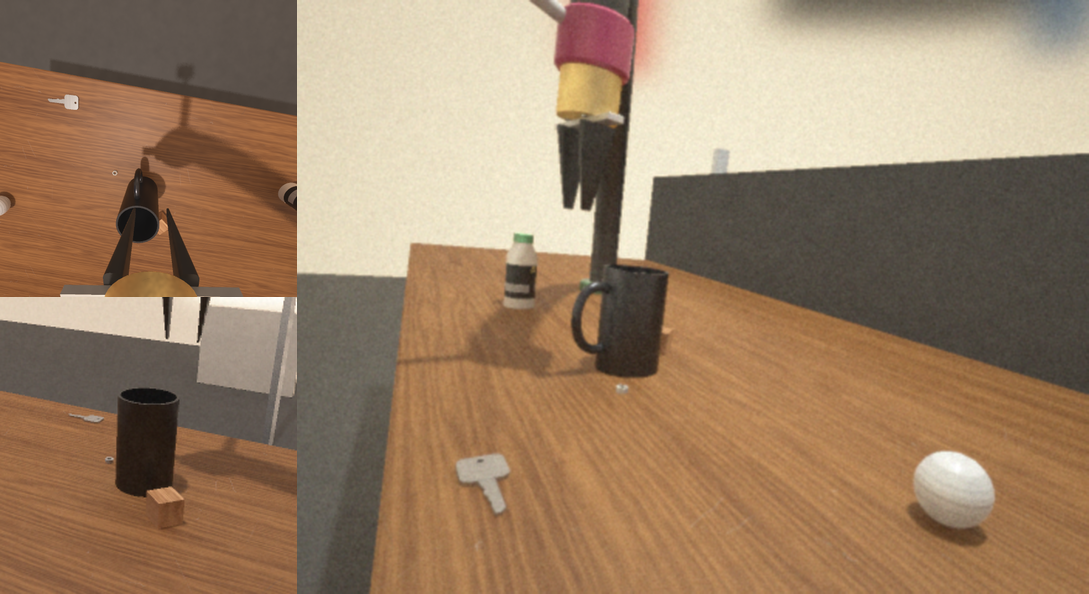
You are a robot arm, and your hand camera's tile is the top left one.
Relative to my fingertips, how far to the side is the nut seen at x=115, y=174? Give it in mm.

Left by 76 millimeters.

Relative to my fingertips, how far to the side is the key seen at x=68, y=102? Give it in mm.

Left by 160 millimeters.

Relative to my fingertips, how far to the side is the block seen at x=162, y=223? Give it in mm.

Right by 25 millimeters.

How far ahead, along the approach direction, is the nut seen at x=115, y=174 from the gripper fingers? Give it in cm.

15.6 centimeters.

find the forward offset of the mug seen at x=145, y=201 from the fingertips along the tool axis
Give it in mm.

67 millimeters.

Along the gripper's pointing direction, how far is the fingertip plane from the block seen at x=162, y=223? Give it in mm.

126 millimeters.

